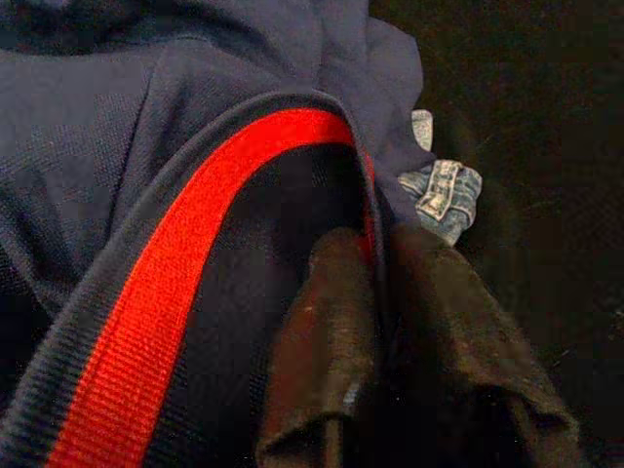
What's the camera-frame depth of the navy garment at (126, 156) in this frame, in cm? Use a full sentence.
In this image, the depth of the navy garment at (126, 156) is roughly 8.3cm.
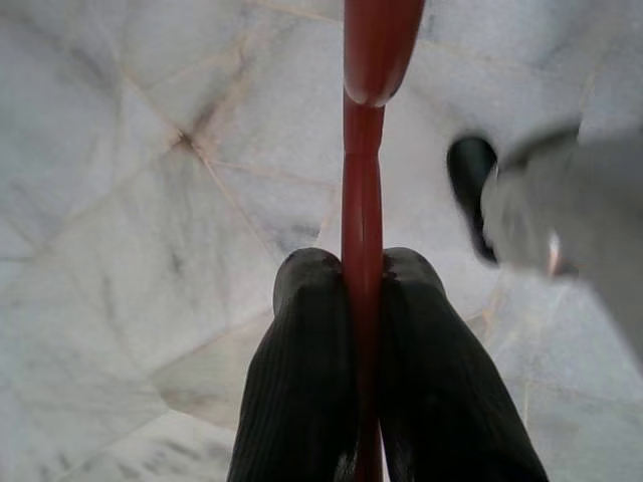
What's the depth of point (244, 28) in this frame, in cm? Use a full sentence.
In this image, the depth of point (244, 28) is roughly 57.4cm.
